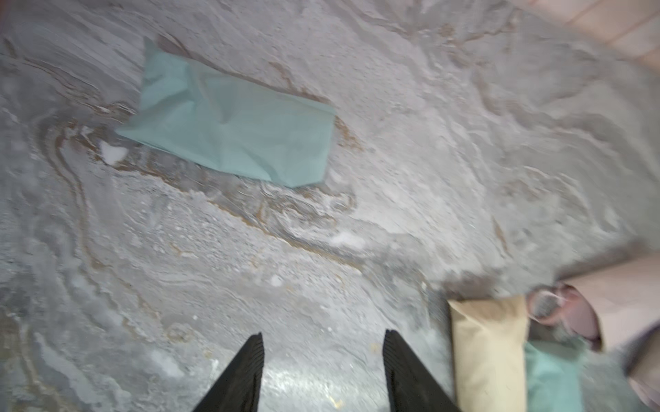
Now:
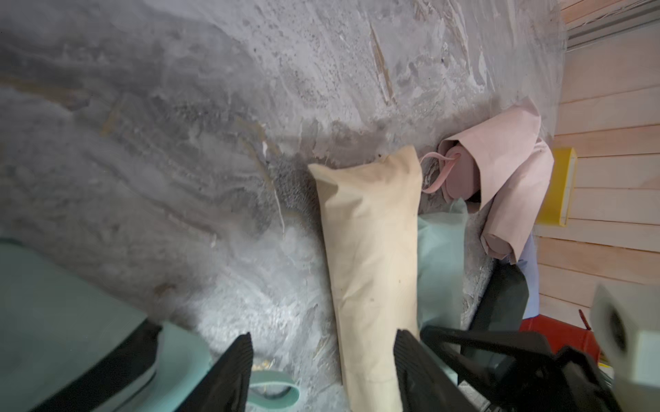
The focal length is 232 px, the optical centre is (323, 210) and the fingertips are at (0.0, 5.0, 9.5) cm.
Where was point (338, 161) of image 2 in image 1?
[465, 293]
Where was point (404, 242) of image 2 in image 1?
[511, 361]
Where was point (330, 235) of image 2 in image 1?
[458, 342]
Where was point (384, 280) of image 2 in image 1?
[495, 382]
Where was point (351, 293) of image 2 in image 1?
[470, 383]
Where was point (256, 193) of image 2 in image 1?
[417, 308]
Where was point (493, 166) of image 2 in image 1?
[617, 314]
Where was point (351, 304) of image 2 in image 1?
[471, 391]
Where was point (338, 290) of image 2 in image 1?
[461, 378]
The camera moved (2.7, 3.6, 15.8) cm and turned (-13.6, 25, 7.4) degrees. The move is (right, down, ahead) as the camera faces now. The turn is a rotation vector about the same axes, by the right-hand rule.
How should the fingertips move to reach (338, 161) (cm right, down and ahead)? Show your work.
Same point in image 1: (465, 293)
Lens distortion: small, but non-square pixels can throw off triangulation
Depth ≈ 15.7 cm
Right of the camera = (x − centre x) × depth ÷ focal length = (338 − 323) × 15.7 ÷ 232 = 1.0 cm
Down from the camera = (y − centre y) × depth ÷ focal length = (161 − 210) × 15.7 ÷ 232 = -3.3 cm
From the fingertips = (right, down, depth) − fingertips = (1.0, -3.3, 15.7) − (0.0, 5.0, 9.5) = (1.0, -8.3, 6.2) cm
Between the fingers? no
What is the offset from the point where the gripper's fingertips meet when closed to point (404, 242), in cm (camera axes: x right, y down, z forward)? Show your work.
Same point in image 1: (511, 361)
Lens distortion: small
Corrected for the turn = (511, 361) rotated by (13.6, -25, -7.4) degrees = (381, 259)
Disparity in x = 381 − 404 = -23 px
Pixels from centre = 381 − 323 = 58 px
Depth = (focal length × move right − pixels from centre × move ahead) ÷ disparity = (232 × 2.7 − 58 × 15.8) ÷ (-23) = (626.4 − 916.4) ÷ (-23) = -290 ÷ (-23) = 12.6 cm
Right of the camera = (x − centre x) × depth ÷ focal length = (404 − 323) × 12.6 ÷ 232 = 4.4 cm
Down from the camera = (y − centre y) × depth ÷ focal length = (242 − 210) × 12.6 ÷ 232 = 1.7 cm
From the fingertips = (right, down, depth) − fingertips = (4.4, 1.7, 12.6) − (0.0, 5.0, 9.5) = (4.4, -3.3, 3.1) cm
Between the fingers? no
